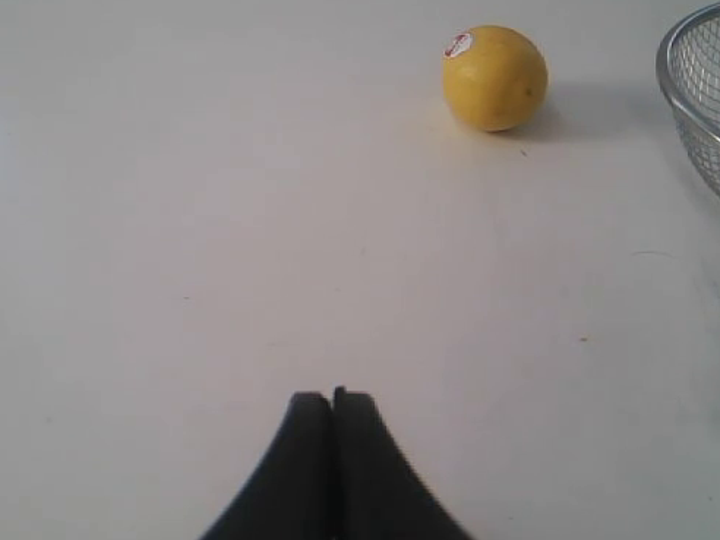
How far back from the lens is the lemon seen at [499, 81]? 38.4 cm
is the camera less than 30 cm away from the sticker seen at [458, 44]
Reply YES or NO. NO
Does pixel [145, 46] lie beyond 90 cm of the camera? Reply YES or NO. NO
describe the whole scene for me A round yellow fruit, likely a lemon, with a red-and-white sticker sits on a plain whitish surface. Part of a metal mesh basket or strainer shows at the right edge. The dark gripper tips poke in from the bottom.
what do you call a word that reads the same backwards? It's called a palindrome.
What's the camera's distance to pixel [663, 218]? 36.3 cm
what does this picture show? A gripper's view of a pale tabletop with a yellow citrus fruit near the top and part of a wire mesh bowl on the right.
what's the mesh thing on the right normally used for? It looks like a strainer or wire basket, normally used for draining or holding food.
